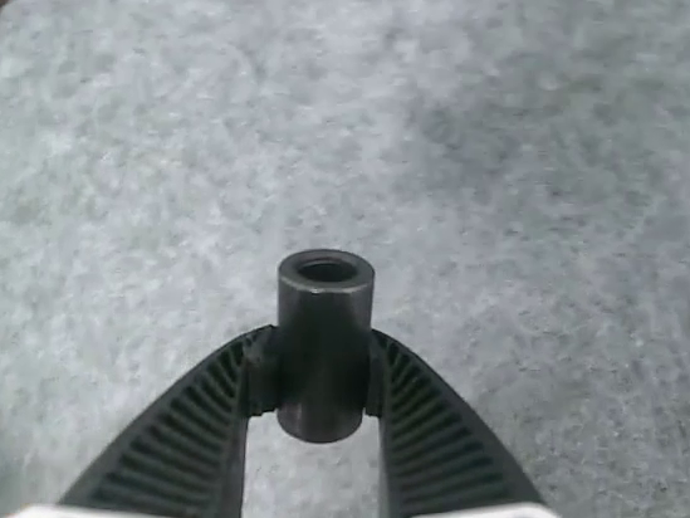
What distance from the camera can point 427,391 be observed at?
0.356 feet

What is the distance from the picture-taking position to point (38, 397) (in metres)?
0.24

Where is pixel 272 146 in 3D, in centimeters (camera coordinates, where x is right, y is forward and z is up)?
(-2.8, 21.8, 4.3)

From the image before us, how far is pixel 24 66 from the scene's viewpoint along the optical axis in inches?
9.29

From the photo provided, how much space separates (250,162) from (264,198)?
1.5 cm

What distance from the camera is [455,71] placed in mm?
204

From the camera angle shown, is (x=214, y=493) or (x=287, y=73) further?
(x=287, y=73)

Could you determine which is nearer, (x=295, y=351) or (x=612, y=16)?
(x=295, y=351)

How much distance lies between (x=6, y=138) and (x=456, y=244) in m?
0.19

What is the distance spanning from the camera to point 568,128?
198 mm

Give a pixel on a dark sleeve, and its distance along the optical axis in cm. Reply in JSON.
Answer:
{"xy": [326, 307], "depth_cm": 11.2}

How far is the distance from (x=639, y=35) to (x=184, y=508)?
0.20 meters

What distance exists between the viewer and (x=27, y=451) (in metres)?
0.24

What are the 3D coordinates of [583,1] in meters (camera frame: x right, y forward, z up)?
(0.083, 0.195, 0.089)

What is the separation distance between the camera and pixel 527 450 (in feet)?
0.67

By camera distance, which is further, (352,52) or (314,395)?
(352,52)

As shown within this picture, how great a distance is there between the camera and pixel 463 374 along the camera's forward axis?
0.683 ft

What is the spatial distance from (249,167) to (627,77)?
0.14 meters
